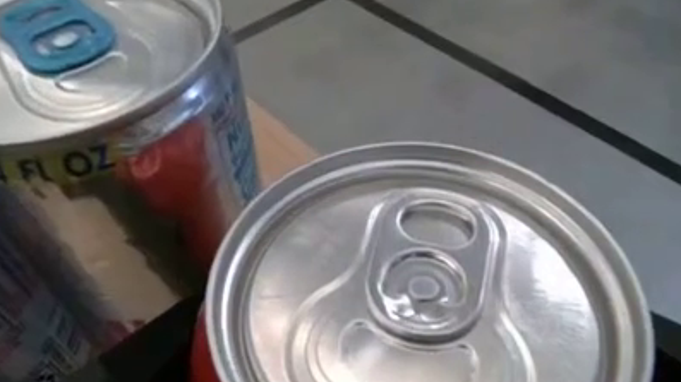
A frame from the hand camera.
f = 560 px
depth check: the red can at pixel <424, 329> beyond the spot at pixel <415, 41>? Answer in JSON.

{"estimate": false}

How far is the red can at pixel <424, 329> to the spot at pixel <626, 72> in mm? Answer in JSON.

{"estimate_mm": 1930}

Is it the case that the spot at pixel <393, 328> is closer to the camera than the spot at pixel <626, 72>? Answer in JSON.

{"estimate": true}

